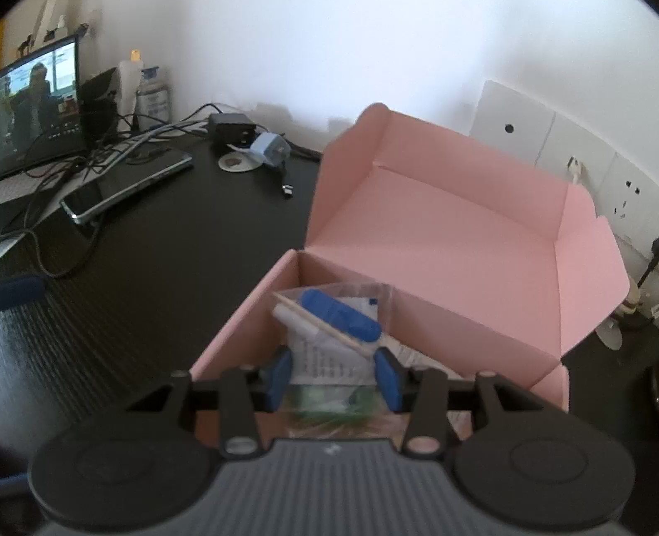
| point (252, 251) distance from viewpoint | 255 millimeters |
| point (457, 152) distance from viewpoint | 222 millimeters |
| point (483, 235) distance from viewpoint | 192 millimeters |
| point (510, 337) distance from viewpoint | 142 millimeters |
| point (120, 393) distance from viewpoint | 152 millimeters |
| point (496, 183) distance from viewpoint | 214 millimeters |
